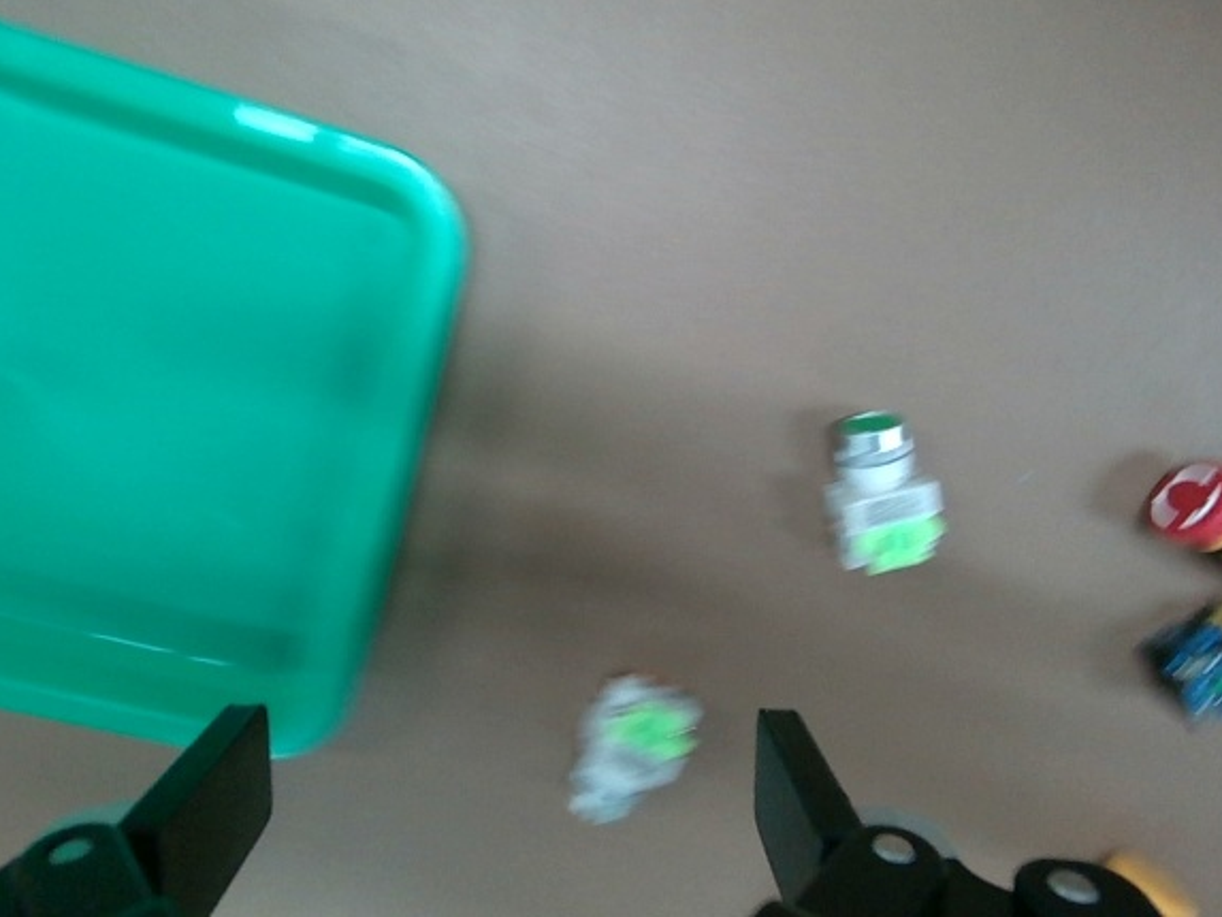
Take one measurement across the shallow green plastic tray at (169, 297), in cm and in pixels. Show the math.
True size ≈ 27.2 cm
Edges: (48, 715), (180, 82)
Size in the image = √((180 − 48)² + (715 − 82)²) = 647 px
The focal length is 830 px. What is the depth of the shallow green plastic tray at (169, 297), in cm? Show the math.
Distance = focal length × true size / size in the image = 830 × 27.2 / 647 = 34.9 cm
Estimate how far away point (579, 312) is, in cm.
35.3
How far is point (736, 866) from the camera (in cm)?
43.4
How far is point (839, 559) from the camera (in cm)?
39.2
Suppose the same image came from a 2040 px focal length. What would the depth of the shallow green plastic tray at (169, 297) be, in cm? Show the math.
Distance = focal length × true size / size in the image = 2040 × 27.2 / 647 = 85.8 cm
